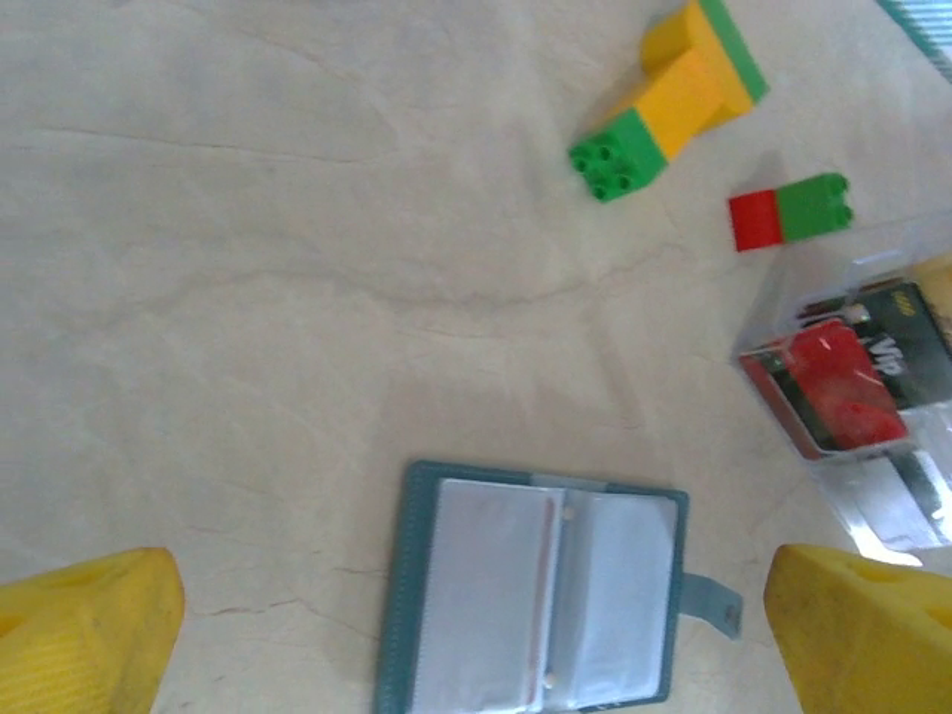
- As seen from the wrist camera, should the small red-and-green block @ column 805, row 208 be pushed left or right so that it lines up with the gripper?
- left
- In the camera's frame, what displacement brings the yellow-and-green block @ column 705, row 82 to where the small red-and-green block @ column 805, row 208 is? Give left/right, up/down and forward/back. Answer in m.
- 0.068 m right, 0.054 m down, 0.031 m forward
